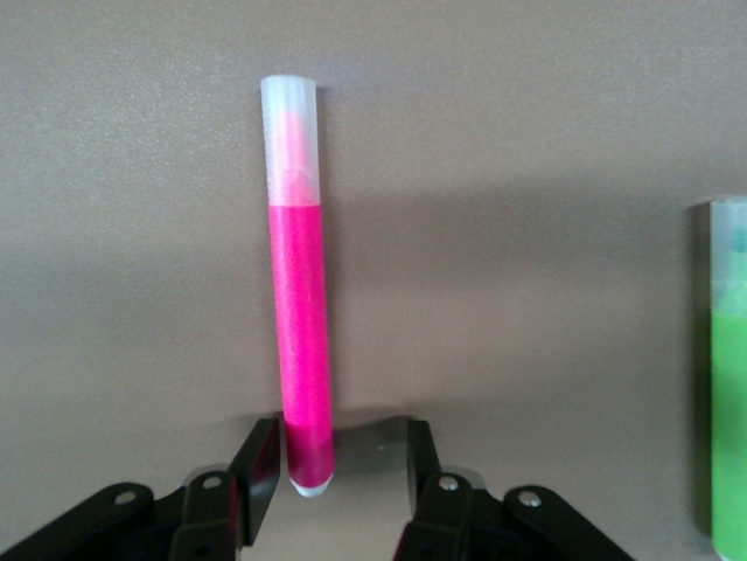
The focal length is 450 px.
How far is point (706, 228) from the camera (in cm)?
14.0
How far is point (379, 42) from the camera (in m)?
0.130
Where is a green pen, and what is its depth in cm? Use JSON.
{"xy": [728, 431], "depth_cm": 14.8}
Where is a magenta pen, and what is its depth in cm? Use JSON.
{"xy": [299, 316], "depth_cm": 13.7}
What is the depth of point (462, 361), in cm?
15.1
